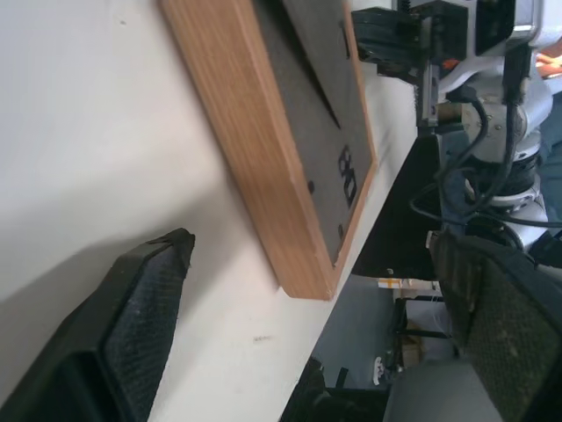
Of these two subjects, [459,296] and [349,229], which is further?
[349,229]

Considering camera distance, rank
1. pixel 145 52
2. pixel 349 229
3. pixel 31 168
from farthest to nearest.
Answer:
1. pixel 349 229
2. pixel 145 52
3. pixel 31 168

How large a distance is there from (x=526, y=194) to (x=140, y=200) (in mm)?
402

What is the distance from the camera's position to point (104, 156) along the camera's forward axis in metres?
0.086

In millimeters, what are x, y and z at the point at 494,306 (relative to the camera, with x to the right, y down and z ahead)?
(44, 19, 71)

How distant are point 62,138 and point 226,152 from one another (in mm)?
53

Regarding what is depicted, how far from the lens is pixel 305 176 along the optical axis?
12.4cm

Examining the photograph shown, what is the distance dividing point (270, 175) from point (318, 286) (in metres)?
0.052

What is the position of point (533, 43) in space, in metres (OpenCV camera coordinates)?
(0.143, -0.096, 0.194)

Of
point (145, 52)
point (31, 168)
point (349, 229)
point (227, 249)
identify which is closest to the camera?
point (31, 168)

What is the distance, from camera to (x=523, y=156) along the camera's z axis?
1.056 ft

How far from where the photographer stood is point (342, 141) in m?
0.166

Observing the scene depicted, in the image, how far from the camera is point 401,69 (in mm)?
270

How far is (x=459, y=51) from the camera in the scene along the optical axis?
0.223 metres

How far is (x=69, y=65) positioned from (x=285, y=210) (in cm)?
7.5

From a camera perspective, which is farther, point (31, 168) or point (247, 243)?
point (247, 243)

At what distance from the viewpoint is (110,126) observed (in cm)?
8.6

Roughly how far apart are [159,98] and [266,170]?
0.040 m

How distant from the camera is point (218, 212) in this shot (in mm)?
122

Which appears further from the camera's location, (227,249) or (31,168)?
(227,249)

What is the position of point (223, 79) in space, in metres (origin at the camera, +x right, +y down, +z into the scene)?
(-0.017, -0.040, 0.104)

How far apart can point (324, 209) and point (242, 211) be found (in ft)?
0.108

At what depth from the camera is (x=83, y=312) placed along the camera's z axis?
6.1 cm
